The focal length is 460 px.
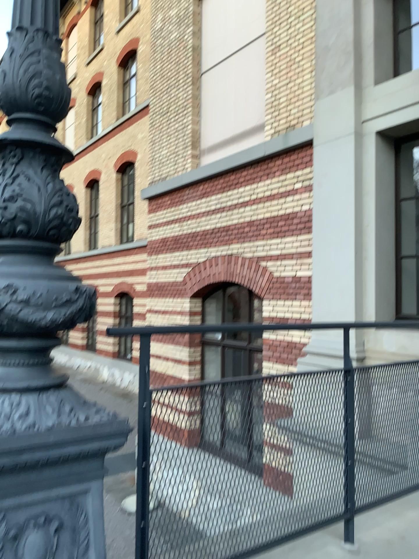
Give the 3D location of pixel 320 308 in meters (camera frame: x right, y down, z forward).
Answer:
(1.16, 0.36, 4.81)

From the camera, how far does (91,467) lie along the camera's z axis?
126cm

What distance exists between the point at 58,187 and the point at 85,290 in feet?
1.00

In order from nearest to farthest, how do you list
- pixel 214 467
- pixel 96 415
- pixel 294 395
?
pixel 96 415 → pixel 214 467 → pixel 294 395

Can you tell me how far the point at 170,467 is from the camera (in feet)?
5.30

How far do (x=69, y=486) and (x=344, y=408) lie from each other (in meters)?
1.37

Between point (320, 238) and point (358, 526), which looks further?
point (320, 238)

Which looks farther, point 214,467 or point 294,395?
point 294,395

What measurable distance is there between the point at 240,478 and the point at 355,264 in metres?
3.24

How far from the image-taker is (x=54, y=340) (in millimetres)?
1309

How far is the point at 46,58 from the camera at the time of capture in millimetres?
1349

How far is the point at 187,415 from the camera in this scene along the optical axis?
5.44ft

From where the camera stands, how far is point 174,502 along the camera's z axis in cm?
162

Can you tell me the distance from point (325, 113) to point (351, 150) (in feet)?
1.70

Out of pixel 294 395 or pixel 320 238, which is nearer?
pixel 294 395

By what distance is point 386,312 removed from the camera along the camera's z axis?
4.72 m

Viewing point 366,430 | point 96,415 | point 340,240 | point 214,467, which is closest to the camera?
point 96,415

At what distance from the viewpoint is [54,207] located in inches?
50.9

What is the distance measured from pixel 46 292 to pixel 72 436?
14.9 inches

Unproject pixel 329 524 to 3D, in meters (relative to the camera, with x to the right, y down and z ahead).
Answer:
(0.56, 1.16, 2.14)

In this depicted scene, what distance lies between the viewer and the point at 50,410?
4.06ft

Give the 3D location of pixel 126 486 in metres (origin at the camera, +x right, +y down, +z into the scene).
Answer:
(-0.28, 0.73, 1.59)

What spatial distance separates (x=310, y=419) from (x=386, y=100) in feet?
12.0
